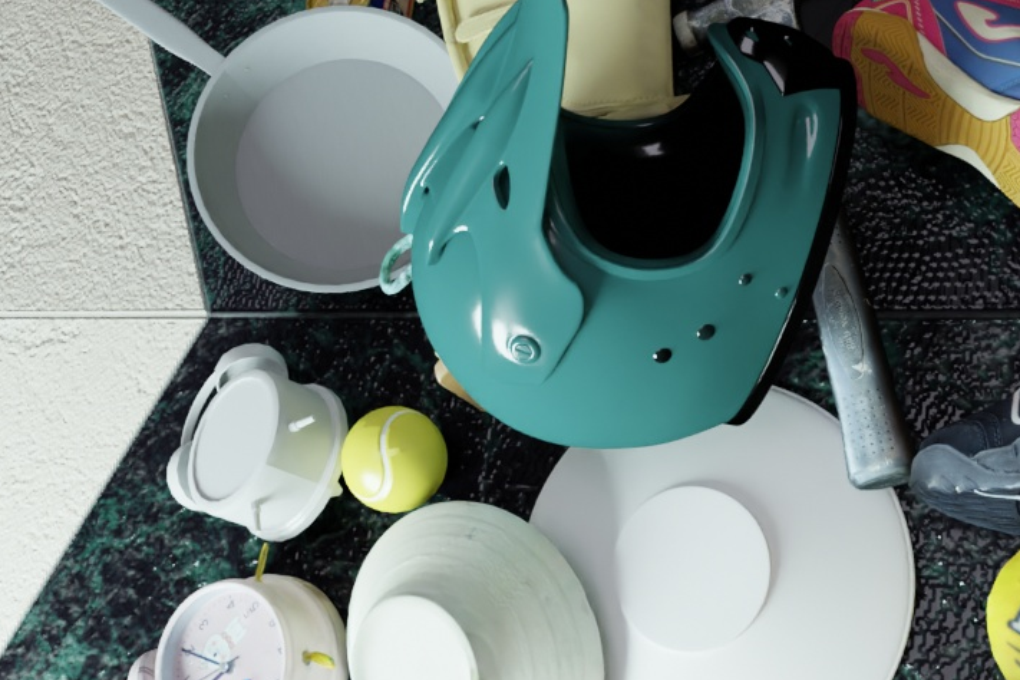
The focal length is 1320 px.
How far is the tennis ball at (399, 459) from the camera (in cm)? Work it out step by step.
Opposite edges: (393, 405), (393, 514)
Physical size ≈ 6.7 cm
Size in the image = 514 - 405 = 109 px
Depth = focal length · physical size / size in the image = 1320 · 6.7 / 109 = 81.1 cm
